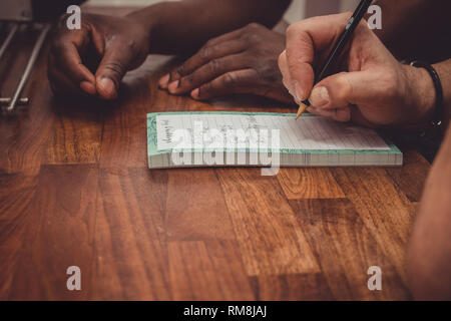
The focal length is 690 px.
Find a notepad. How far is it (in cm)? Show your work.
Position in the image: (262, 141)
Endpoints: (147, 137), (400, 151)
Size in the image = sqrt((400 - 147)^2 + (151 - 137)^2) = 253 px
Real size ≈ 19.4 cm
Depth = focal length * real size / size in the image = 690 * 19.4 / 253 = 52.9 cm
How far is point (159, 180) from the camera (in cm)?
49.7
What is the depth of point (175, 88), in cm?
65.2
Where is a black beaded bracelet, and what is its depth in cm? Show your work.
Position in the image: (437, 90)
Endpoints: (425, 62), (440, 125)
Size in the image = sqrt((440 - 425)^2 + (125 - 62)^2) = 65 px
Real size ≈ 5.2 cm
Depth = focal length * real size / size in the image = 690 * 5.2 / 65 = 55.2 cm
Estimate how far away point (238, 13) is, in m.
0.761
